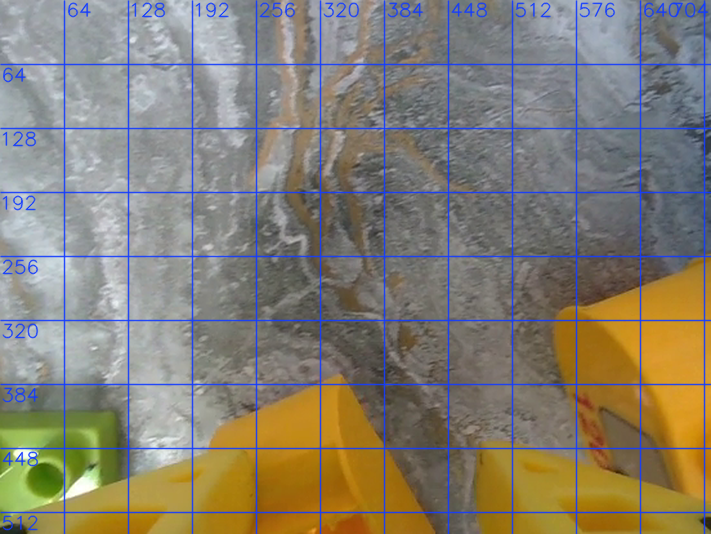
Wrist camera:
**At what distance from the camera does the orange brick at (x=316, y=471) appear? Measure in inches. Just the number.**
3.4

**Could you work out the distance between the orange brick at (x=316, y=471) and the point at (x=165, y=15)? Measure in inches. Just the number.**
3.6

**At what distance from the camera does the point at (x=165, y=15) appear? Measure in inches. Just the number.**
4.0

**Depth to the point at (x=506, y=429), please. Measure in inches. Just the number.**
4.5

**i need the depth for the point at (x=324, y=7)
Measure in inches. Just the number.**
4.0

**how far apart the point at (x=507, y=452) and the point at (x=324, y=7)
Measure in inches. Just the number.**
3.6

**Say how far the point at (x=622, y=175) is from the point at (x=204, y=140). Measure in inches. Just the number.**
3.6

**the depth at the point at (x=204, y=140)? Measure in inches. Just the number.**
4.1

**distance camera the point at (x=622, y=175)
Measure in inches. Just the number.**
4.4

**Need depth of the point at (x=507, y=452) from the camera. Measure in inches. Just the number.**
3.3

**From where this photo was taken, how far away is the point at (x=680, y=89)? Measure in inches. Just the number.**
4.3

